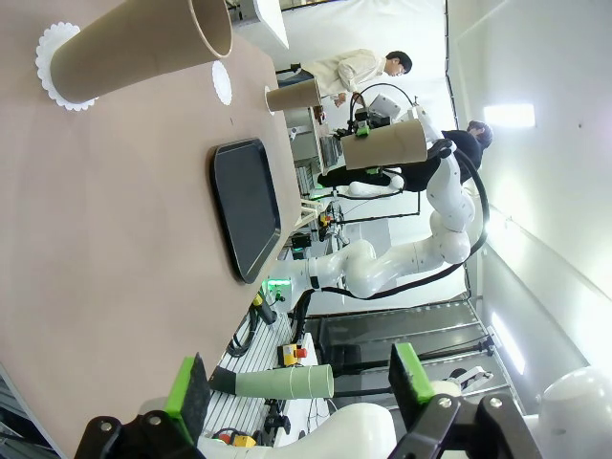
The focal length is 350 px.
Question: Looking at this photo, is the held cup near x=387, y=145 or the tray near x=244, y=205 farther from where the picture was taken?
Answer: The tray

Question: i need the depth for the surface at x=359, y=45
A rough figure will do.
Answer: 2.6 m

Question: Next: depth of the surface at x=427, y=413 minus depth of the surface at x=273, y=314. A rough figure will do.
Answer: -1.0 m

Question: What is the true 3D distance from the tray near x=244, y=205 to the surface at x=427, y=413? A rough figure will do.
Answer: 0.7 m

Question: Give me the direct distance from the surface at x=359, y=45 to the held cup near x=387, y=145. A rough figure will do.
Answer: 2.5 m

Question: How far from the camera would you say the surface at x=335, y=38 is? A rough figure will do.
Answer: 2.6 m

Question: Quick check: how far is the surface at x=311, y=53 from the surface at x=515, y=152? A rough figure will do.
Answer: 1.9 m

